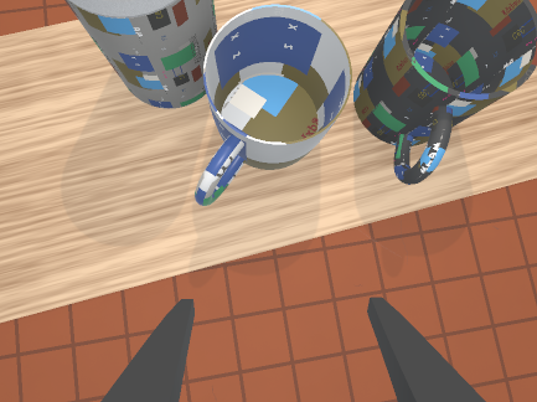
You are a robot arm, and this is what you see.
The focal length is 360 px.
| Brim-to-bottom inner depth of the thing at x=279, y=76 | 7.1 cm |
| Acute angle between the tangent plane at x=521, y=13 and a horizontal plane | 89 degrees |
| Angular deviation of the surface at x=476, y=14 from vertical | 0 degrees |
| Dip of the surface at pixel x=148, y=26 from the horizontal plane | 90 degrees |
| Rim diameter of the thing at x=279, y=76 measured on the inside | 7.7 cm |
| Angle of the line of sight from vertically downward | 9 degrees |
